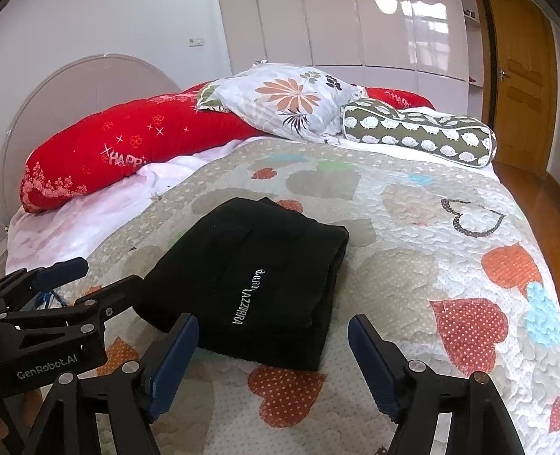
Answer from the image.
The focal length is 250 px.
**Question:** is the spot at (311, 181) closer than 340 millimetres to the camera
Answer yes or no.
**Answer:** No.

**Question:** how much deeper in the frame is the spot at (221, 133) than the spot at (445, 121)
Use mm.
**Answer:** 205 millimetres.

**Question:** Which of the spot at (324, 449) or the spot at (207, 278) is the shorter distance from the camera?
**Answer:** The spot at (324, 449).

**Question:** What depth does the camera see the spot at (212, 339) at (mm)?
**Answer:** 187 millimetres.

